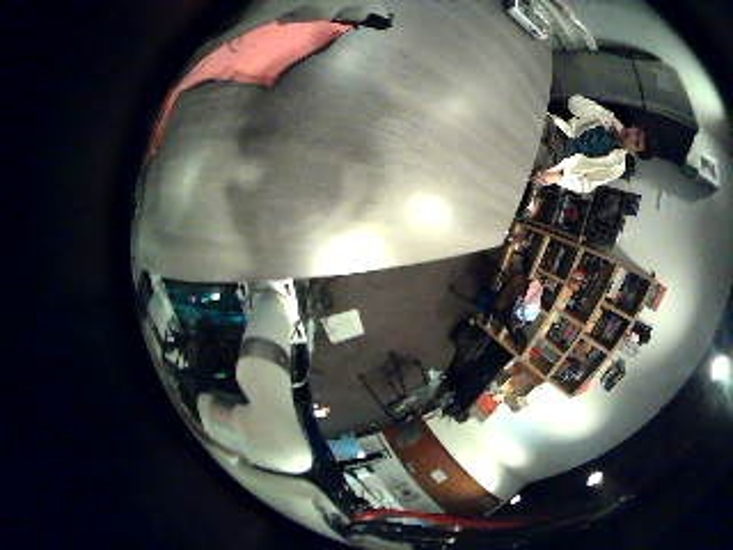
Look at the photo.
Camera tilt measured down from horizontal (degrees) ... 57
